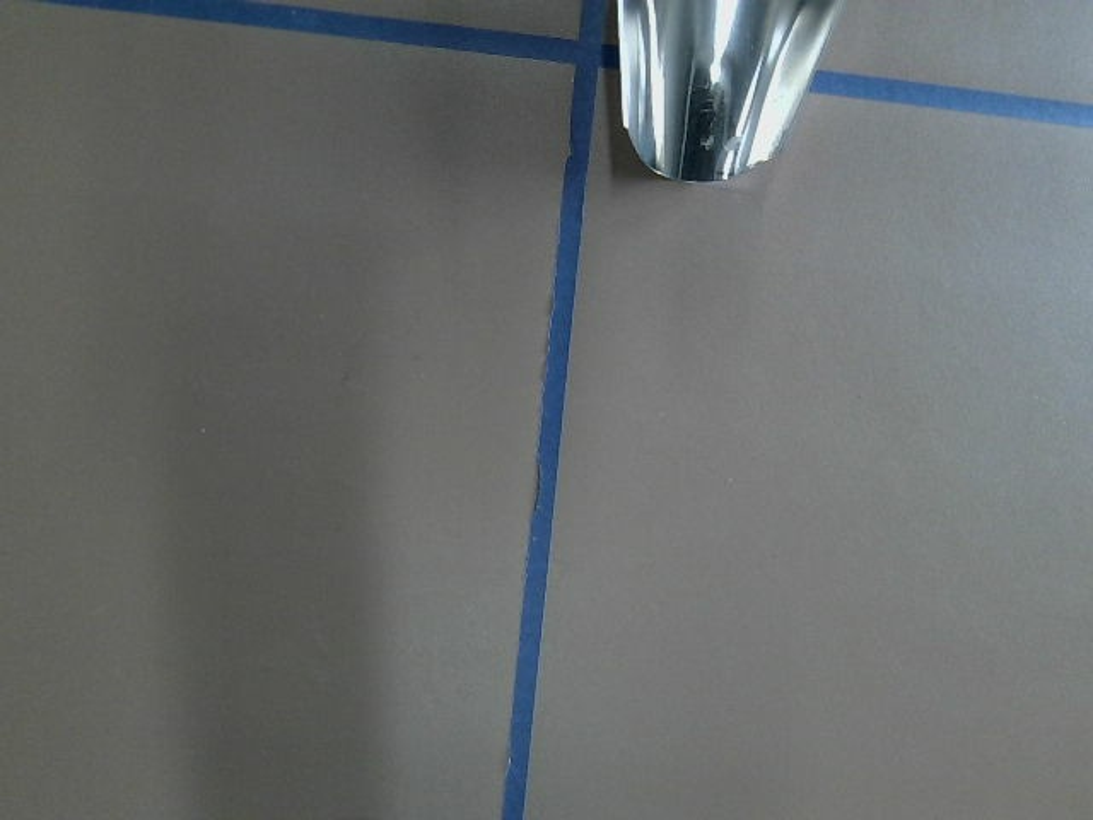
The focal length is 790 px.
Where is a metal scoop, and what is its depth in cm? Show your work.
Position in the image: (707, 123)
Opposite edges: (622, 90), (806, 90)
Size in the image = 806 - 622 = 184 px
Physical size ≈ 7.6 cm
Distance from the camera = focal length × physical size / size in the image = 790 × 7.6 / 184 = 32.6 cm
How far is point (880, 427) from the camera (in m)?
0.365
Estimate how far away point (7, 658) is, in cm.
34.9
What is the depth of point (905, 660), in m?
0.376
